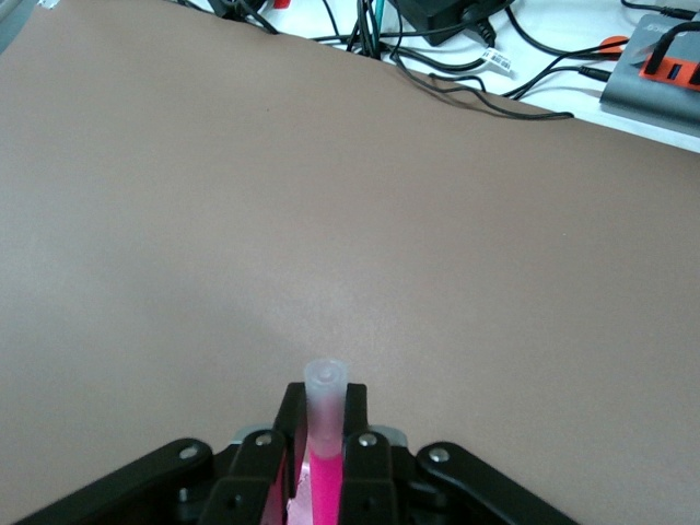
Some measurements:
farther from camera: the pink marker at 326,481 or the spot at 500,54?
Farther: the spot at 500,54
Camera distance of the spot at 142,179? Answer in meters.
I'd say 0.441 m.
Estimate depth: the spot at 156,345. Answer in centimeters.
Roughly 36.7 cm.
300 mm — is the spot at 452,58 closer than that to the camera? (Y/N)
N
